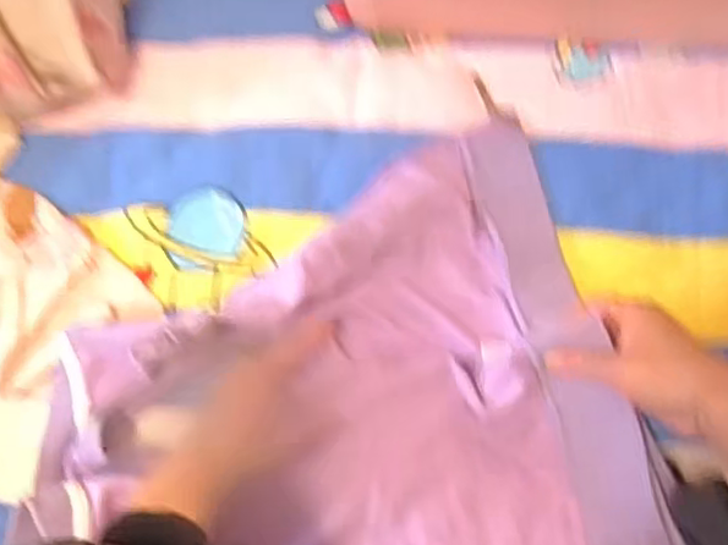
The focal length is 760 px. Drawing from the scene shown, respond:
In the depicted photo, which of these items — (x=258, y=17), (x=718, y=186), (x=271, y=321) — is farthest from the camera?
(x=258, y=17)

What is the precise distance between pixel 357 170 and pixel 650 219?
0.226 m

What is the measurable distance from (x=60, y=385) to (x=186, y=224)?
0.502ft

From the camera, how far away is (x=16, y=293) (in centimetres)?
57.7

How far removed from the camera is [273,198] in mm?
599

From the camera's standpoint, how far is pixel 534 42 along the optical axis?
0.632m

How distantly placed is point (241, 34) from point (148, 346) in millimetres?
290

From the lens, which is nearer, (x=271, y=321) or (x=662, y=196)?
(x=271, y=321)

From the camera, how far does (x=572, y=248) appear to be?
1.904 feet

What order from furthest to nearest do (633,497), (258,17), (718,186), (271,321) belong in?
(258,17)
(718,186)
(271,321)
(633,497)

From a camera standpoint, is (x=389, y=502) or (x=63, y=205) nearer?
(x=389, y=502)

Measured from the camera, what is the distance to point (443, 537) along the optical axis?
51.1 centimetres

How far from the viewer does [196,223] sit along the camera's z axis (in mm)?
598

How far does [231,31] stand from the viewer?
660 mm

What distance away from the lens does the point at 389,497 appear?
51.7 centimetres

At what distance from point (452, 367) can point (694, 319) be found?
19.2cm

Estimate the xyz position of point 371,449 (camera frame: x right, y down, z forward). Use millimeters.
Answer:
(5, 122, 523)

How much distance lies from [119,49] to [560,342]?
419 mm

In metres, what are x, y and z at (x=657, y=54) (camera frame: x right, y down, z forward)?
(0.239, -0.177, 0.632)

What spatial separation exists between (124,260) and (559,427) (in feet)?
1.132

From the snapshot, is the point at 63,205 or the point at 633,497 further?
the point at 63,205

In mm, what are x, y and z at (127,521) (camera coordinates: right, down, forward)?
(-126, 133, 401)

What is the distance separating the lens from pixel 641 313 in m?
0.485
